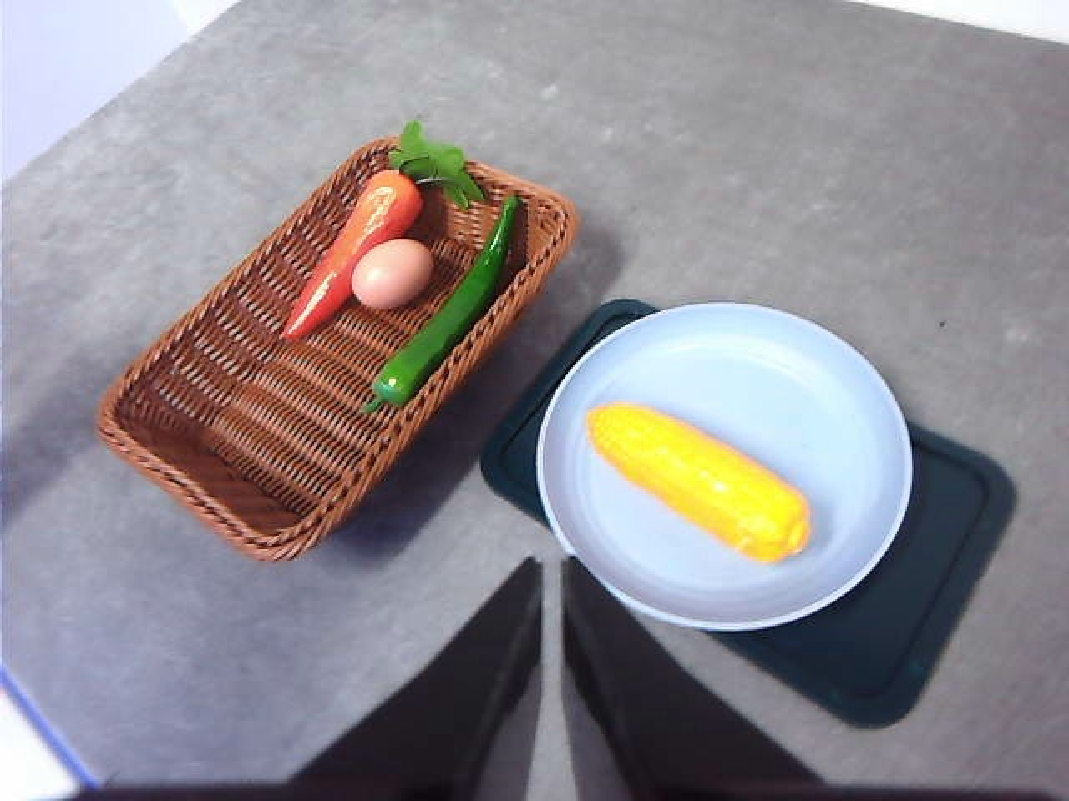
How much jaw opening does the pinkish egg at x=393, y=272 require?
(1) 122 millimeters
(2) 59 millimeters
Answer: 2
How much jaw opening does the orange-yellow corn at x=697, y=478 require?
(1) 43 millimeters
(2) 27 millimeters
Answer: 1
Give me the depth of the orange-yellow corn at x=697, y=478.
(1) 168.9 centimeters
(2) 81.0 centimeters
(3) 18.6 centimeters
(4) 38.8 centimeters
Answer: 4
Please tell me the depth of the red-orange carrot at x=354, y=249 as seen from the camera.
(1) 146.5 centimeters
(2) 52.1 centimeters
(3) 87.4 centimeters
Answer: 2
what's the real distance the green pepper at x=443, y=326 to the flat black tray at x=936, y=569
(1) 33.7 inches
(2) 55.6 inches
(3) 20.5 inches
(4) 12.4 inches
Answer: 4
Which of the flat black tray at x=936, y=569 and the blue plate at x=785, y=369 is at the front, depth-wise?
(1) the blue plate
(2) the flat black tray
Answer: 2
